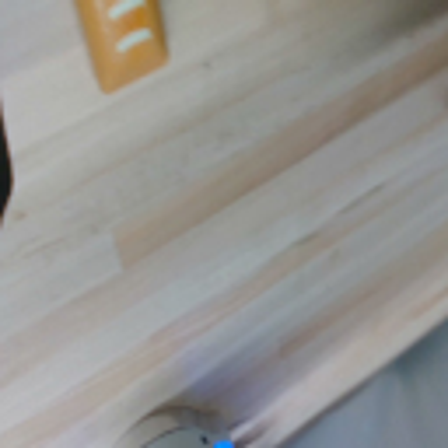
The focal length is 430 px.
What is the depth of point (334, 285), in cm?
52.9
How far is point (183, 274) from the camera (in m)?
0.398
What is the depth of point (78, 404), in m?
0.405
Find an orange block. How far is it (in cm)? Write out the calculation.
Position in the image: (124, 36)
Endpoints: (92, 46), (163, 26)
Size in the image = sqrt((163 - 92)^2 + (46 - 26)^2) = 74 px
Actual size ≈ 4.3 cm
Depth = focal length * actual size / size in the image = 430 * 4.3 / 74 = 25.0 cm
